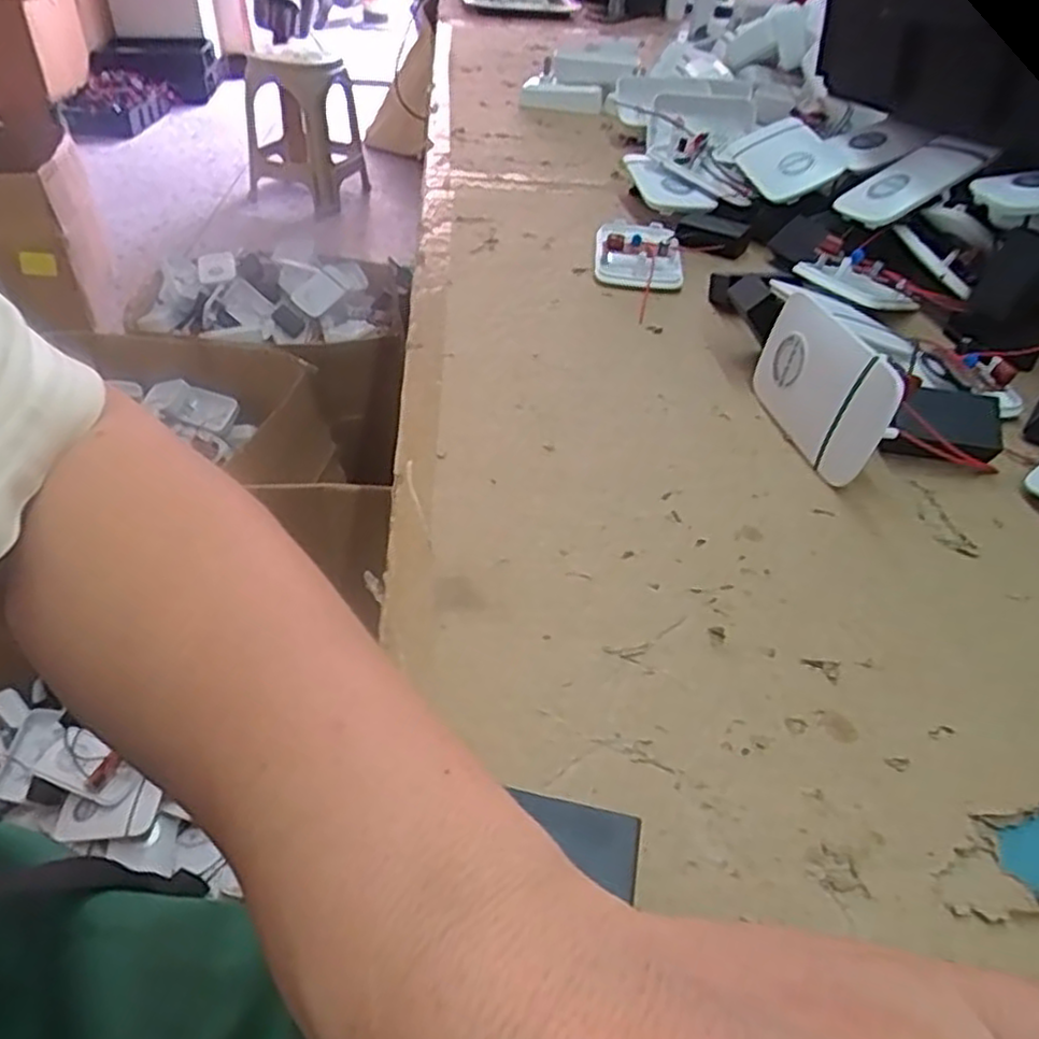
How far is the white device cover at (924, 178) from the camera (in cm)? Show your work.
Endpoints: (846, 220), (973, 144)
Actual span ~ 9.5 cm
Span in the image = sqrt((973 - 846)**2 + (220 - 144)**2) = 148 px
Focal length ~ 760 px
Distance = focal length * actual span / span in the image = 760 * 9.5 / 148 = 48.8 cm
